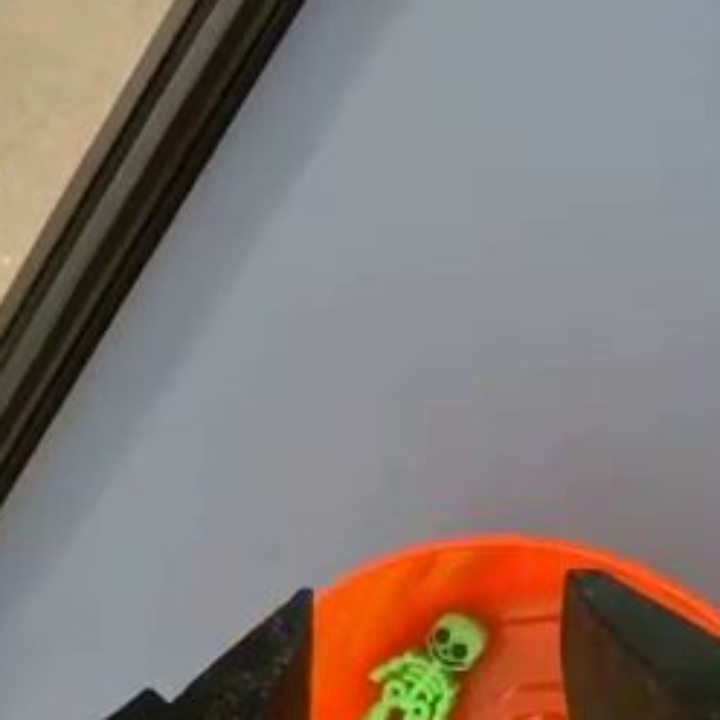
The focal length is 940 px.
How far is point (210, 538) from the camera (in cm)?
23.8
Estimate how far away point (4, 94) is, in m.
1.392
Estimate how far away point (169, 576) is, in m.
0.242
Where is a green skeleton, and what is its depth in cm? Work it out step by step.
Pixel: (422, 675)
Opposite edges: (399, 657), (450, 709)
Span in the image = sqrt((450 - 399)^2 + (709 - 657)^2) = 73 px
Actual span: about 1.5 cm
Distance from the camera = focal length * actual span / span in the image = 940 * 1.5 / 73 = 19.3 cm
